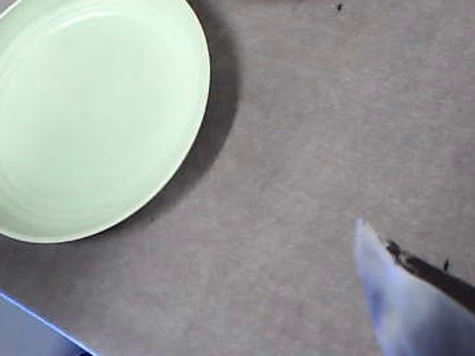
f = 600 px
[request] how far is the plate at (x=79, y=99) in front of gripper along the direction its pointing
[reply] approx. 0.288m
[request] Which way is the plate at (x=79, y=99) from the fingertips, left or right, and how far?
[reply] 0.052m left
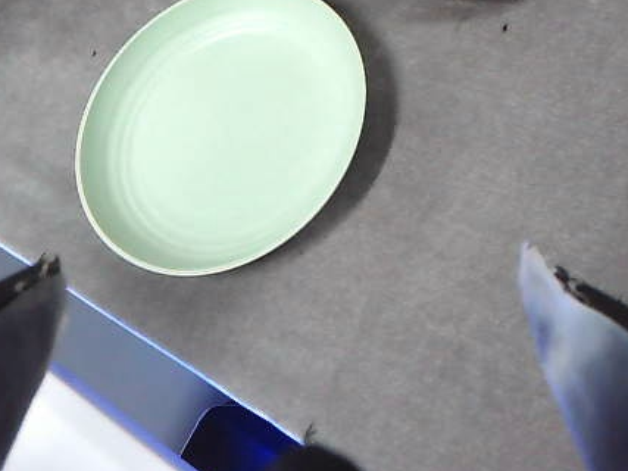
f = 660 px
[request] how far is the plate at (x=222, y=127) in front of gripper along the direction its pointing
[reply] approx. 0.290m
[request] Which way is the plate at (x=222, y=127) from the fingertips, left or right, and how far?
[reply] 0.049m left
